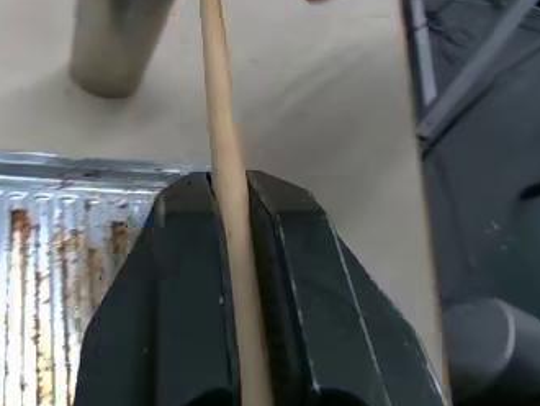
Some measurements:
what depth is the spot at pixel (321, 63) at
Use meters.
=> Looks like 0.466 m.
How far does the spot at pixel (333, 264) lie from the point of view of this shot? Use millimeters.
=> Close to 73 mm.
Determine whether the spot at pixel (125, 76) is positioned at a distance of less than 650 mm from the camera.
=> Yes.
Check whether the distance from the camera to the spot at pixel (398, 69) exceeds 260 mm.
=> Yes.
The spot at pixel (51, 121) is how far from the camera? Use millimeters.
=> Estimated at 341 mm.
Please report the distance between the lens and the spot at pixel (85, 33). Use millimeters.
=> About 343 mm from the camera.
